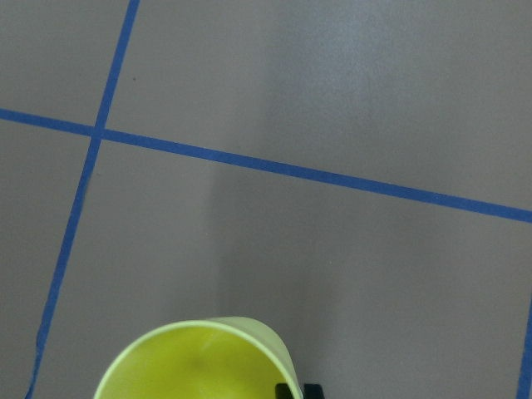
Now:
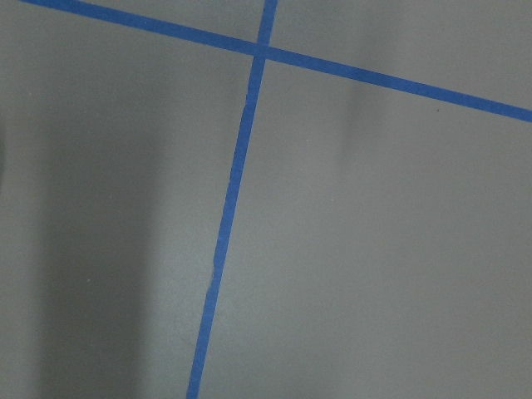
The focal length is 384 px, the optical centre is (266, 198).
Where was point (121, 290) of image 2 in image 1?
out of view
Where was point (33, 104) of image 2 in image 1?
[334, 252]
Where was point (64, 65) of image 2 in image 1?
[364, 216]
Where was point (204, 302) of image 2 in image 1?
out of view
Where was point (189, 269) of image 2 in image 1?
out of view
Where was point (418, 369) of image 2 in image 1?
out of view
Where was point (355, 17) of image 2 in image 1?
out of view
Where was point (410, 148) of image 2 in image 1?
out of view
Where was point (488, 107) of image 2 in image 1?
out of view
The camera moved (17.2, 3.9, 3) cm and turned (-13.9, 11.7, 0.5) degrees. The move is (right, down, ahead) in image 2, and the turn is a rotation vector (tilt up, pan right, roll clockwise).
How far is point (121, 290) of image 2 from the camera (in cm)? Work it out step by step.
Match in image 1: out of view, so can't triangulate
Depth ≈ 32.5 cm
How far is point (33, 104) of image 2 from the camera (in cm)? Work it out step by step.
Match in image 1: (334, 252)
Lens distortion: small
Without the rotation = (334, 252) rotated by (13.9, -11.7, -0.5) degrees = (254, 158)
Disparity in x = 254 - 33 = 221 px
Pixels from centre = 254 - 266 = -12 px
Depth = (focal length · move right - pixels from centre · move ahead) / disparity = (384 · 17.2 - (-12) · 3) / 221 = (6604.8 - (-36)) / 221 = 6640.8 / 221 = 30.0 cm
